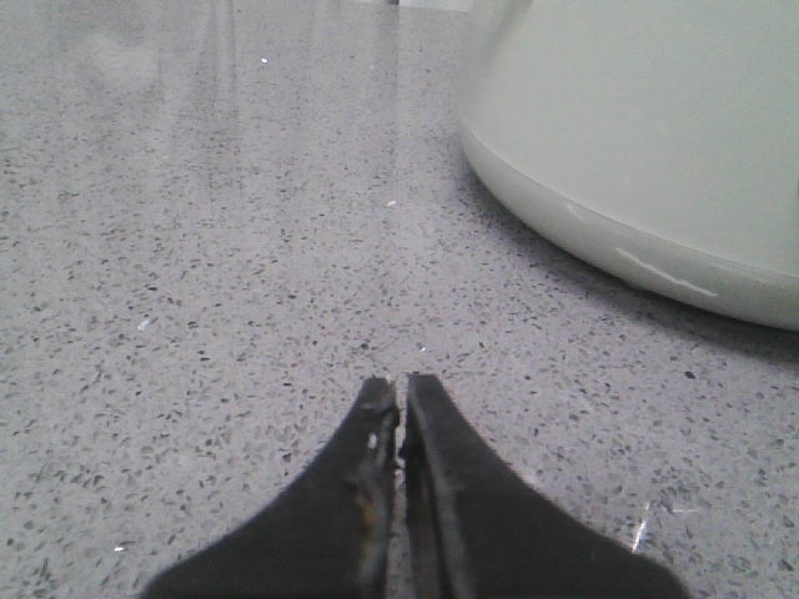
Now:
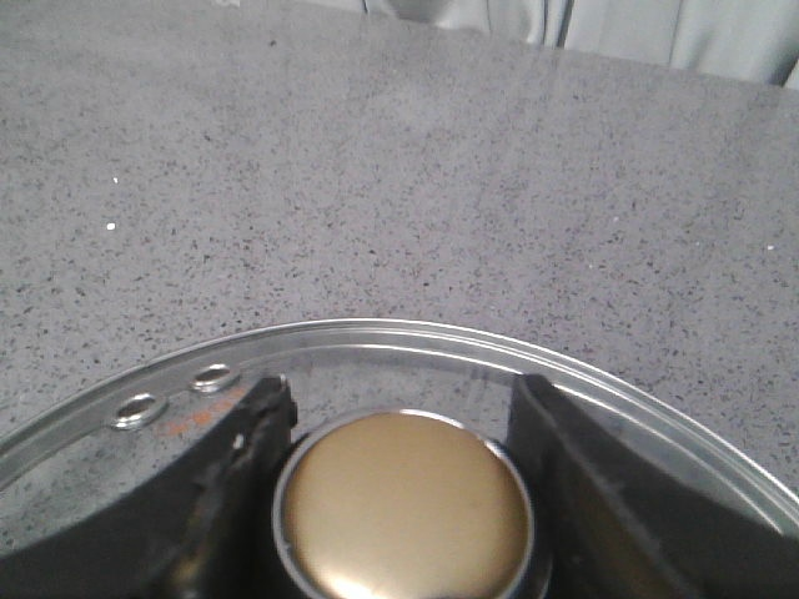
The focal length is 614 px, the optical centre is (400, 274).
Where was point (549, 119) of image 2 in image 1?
[221, 19]
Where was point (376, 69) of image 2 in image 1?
out of view
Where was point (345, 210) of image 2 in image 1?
[35, 65]
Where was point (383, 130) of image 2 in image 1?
[71, 28]
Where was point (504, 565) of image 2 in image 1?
out of view
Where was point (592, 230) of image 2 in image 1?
[249, 66]
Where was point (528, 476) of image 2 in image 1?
on the gripper
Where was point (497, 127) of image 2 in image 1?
[175, 24]
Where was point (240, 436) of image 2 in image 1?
on the gripper
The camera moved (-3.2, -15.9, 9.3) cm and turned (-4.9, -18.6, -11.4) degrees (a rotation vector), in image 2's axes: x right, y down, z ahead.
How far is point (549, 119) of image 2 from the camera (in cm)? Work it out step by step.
In image 1: (221, 19)
Lens distortion: small
Without the rotation = (221, 19) rotated by (4.9, 18.6, 11.4) degrees = (480, -48)
Disparity in y = -48 − 119 = -167 px
Pixels from centre = -48 − 274 = -322 px
Depth = (focal length × move down − pixels from centre × move ahead) ÷ disparity = (614 × (-15.9) − (-322) × 9.3) ÷ (-167) = (-9762.6 − (-2994.6)) ÷ (-167) = -6768 ÷ (-167) = 40.5 cm
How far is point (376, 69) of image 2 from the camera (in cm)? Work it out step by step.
In image 1: out of view, so can't triangulate
Depth ≈ 45.5 cm
